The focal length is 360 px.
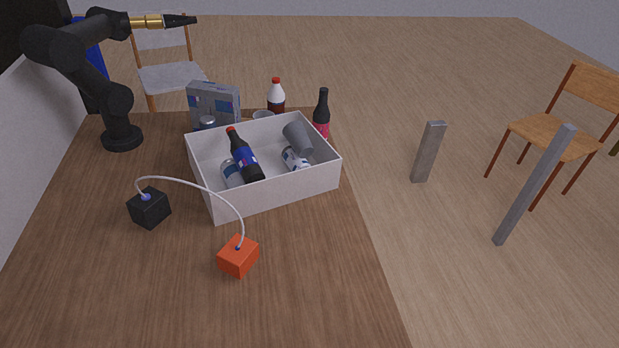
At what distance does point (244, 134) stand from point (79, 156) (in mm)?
550

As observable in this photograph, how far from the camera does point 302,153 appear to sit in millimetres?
1126

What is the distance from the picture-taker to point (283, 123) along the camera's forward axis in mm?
1268

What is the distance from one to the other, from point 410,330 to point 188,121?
4.597ft

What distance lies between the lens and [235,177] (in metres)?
1.050

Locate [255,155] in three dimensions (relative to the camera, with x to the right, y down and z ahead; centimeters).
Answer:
(-18.7, -6.4, 124.6)

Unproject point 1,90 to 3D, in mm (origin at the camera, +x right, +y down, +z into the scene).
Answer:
(-777, -210, 903)

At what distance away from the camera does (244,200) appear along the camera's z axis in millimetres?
988

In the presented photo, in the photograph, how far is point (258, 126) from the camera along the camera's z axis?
1.224 metres

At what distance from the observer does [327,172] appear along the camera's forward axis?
3.540ft

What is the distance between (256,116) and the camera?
1291mm

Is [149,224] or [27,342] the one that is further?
[149,224]

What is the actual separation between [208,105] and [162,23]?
41.9 cm

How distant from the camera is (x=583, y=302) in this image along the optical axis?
1.915 m

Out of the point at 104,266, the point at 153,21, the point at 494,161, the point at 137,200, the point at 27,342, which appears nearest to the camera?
the point at 27,342

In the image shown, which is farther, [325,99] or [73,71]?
[325,99]

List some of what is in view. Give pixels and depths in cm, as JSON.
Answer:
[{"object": "jar", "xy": [293, 159], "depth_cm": 115.0}, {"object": "cup", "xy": [298, 139], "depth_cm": 112.7}, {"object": "bottle", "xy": [244, 158], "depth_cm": 102.6}, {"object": "box", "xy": [213, 103], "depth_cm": 119.8}]

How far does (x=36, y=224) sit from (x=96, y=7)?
31.28 inches
